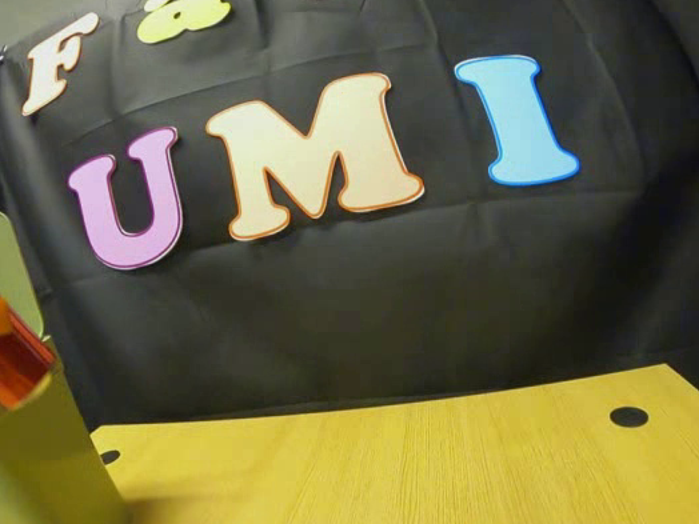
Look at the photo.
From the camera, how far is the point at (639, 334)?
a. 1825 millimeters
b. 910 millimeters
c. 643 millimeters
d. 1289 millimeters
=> c
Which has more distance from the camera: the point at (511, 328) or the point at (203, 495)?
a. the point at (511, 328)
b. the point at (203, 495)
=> a
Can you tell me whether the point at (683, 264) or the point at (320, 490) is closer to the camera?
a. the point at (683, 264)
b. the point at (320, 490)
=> b
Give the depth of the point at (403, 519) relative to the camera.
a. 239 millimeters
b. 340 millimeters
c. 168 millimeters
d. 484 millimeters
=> b
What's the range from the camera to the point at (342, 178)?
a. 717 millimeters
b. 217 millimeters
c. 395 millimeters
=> a
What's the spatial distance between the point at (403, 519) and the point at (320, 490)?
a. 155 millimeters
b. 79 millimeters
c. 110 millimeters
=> c
